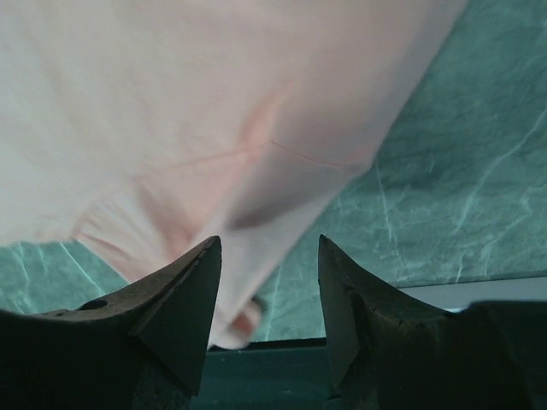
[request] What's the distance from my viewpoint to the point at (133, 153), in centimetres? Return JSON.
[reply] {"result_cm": 17.8}
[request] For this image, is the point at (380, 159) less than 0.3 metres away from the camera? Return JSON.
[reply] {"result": true}
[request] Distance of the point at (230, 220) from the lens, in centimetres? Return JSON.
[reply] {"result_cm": 18.5}
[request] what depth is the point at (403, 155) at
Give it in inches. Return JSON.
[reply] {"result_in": 6.4}
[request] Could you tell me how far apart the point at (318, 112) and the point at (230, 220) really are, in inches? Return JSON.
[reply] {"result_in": 3.0}
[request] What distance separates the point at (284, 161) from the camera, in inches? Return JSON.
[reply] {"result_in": 6.5}
